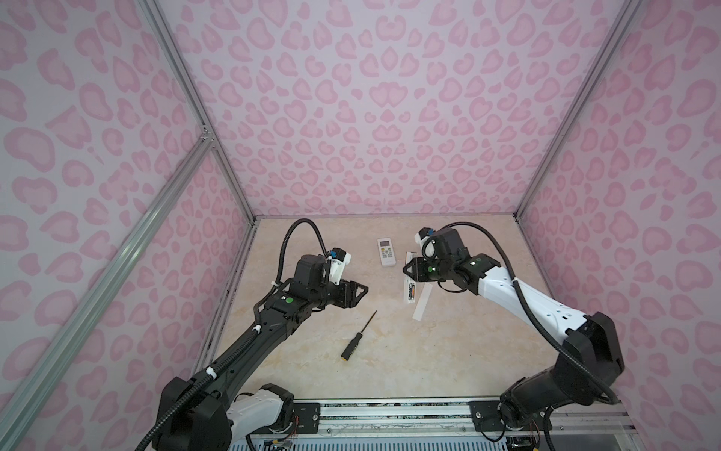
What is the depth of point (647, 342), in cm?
71.0
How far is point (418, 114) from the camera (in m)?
0.935
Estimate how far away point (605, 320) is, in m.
0.449
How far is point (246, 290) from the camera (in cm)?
101.1
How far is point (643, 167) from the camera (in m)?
0.717
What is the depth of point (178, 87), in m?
0.811
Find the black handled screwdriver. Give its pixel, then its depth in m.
(352, 347), 0.853 m
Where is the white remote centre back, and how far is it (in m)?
(386, 248), 1.100 m
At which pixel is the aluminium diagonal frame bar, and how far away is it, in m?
(177, 179), 0.775 m
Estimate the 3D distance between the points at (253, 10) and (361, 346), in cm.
97.1
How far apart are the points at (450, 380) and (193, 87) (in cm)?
114.5
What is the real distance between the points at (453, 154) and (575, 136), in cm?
38.8
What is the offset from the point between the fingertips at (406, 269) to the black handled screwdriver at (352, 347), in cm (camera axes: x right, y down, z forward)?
-16.4, 23.6, 0.8
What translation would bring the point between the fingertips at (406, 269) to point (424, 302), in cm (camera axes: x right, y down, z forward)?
7.6, 12.5, 12.1
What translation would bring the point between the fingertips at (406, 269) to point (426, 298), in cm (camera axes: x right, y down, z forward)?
8.5, 11.3, 12.7
